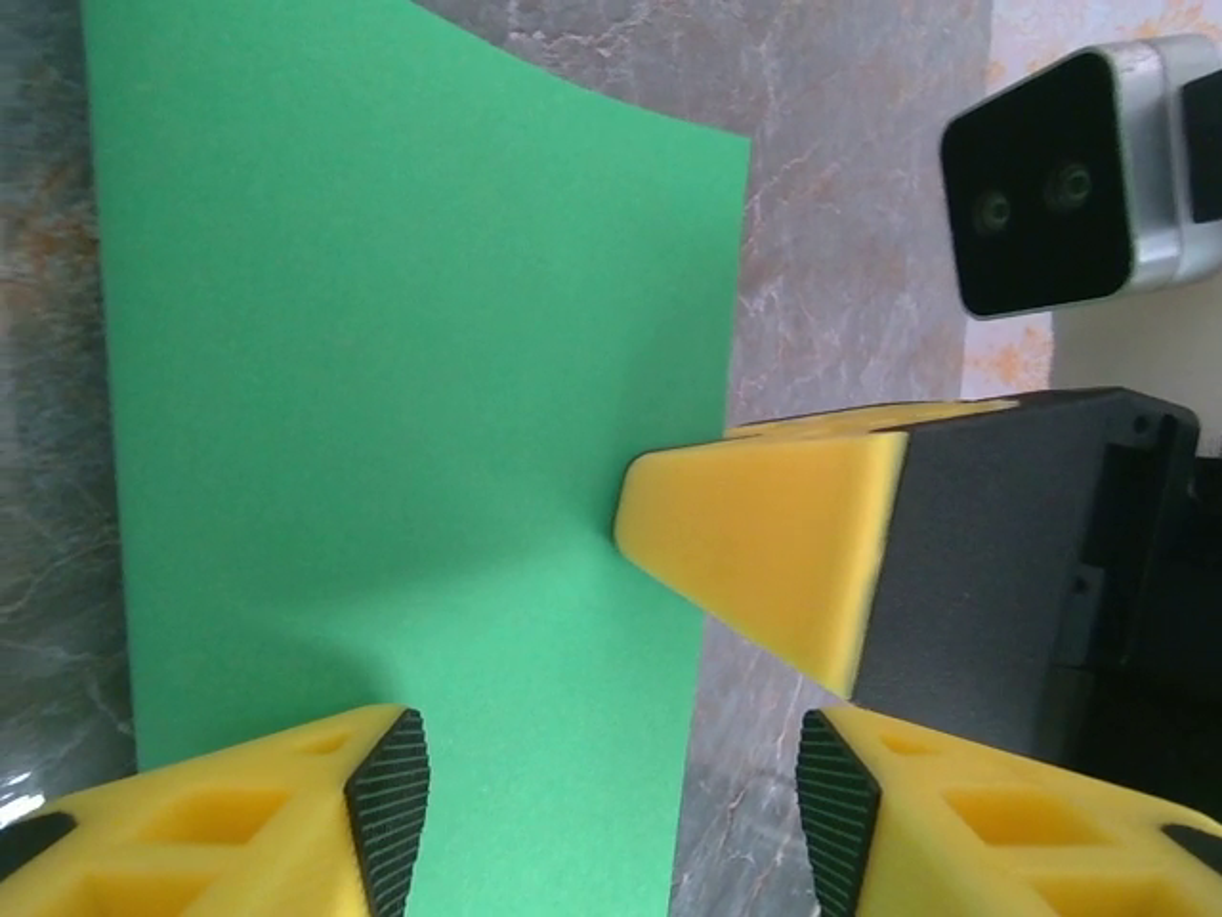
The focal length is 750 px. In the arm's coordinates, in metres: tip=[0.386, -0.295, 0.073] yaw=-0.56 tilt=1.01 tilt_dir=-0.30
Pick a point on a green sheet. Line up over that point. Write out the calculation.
Green sheet: pixel (422, 276)
Spot straight below the gripper: (462, 682)
Offset right in the picture ≈ 0.001 m
Offset up in the picture ≈ 0.057 m
Picture right, in the arm's axes = (cos(yaw), sin(yaw)) = (cos(-0.56), sin(-0.56)) = (0.847, -0.531)
Picture up, in the arm's axes = (-sin(yaw), cos(yaw)) = (0.531, 0.847)
Move = offset right · picture right + offset up · picture up = 0.001 · (0.847, -0.531) + 0.057 · (0.531, 0.847) = (0.031, 0.048) m
Goal = tip + move = (0.386, -0.295) + (0.031, 0.048) = (0.417, -0.247) m
Distance to move = √(0.031² + 0.048²) = 0.057 m
Lined up before the move (within 0.02 m)? 0.057 ≥ 0.02, so no
